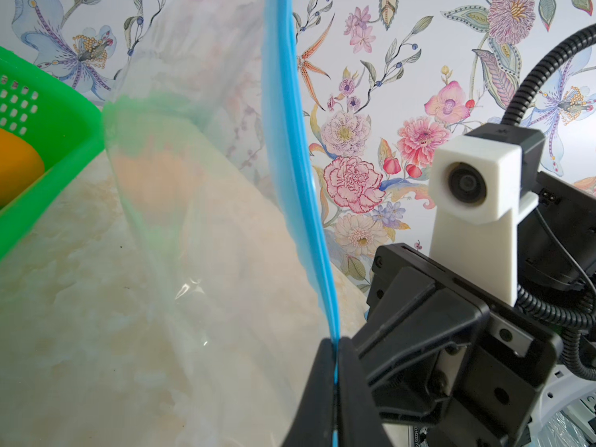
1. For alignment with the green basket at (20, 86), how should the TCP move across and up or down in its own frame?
You'd move 30.7 centimeters to the left and 6.5 centimeters up.
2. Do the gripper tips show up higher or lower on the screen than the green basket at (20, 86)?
In the image, the gripper tips appear lower than the green basket at (20, 86).
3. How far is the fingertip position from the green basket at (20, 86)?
38.1 centimeters in a straight line.
